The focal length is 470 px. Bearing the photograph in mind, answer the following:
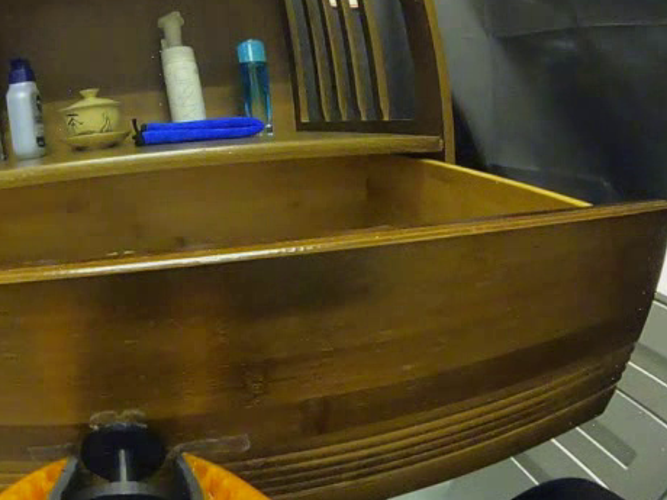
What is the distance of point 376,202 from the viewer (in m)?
0.469

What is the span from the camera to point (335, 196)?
0.473 meters

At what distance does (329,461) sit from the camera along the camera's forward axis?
0.170m

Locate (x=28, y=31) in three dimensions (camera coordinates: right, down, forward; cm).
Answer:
(-37.9, -36.3, 49.0)

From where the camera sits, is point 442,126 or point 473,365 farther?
point 442,126

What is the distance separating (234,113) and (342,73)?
0.195 meters

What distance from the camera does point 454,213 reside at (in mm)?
354

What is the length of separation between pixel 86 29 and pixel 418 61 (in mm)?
455

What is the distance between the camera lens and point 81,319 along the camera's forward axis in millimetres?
120

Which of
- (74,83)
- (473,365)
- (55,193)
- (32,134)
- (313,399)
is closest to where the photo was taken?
(313,399)

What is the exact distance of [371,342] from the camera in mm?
161

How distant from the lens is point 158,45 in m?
0.578

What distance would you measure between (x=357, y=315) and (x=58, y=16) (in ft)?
2.100

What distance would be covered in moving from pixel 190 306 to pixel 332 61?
49.3 centimetres

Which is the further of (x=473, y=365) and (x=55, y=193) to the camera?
(x=55, y=193)

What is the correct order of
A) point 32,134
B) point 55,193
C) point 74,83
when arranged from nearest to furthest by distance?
point 55,193
point 32,134
point 74,83

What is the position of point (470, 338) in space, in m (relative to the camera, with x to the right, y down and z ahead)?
(0.056, 0.037, 0.179)

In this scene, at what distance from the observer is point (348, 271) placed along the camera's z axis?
149mm

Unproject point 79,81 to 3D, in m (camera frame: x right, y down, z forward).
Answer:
(-0.323, -0.273, 0.542)

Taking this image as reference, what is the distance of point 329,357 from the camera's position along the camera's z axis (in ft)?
0.511

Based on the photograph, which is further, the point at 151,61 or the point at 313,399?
the point at 151,61

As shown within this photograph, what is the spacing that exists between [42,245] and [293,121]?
17.23 inches

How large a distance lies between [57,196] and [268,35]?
44.9 centimetres
